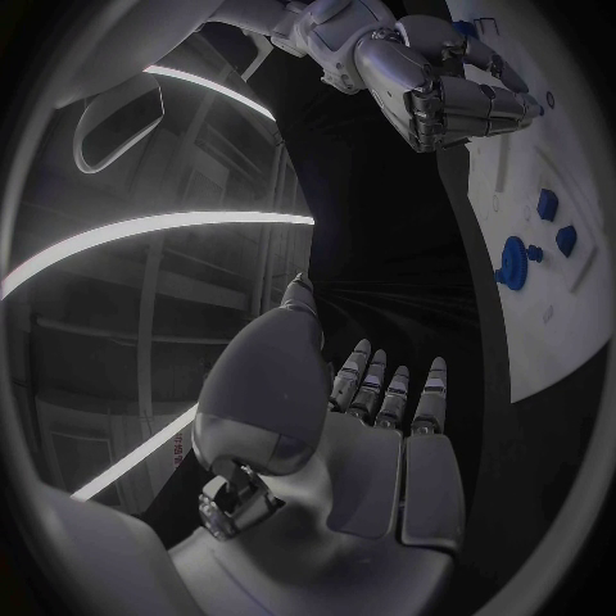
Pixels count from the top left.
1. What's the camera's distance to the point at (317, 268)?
1894 millimeters, roughly.
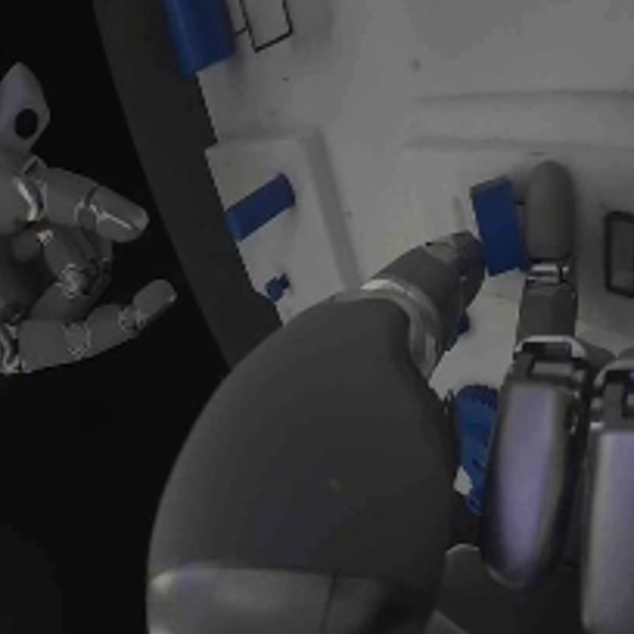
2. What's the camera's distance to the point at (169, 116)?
429 millimeters, roughly.
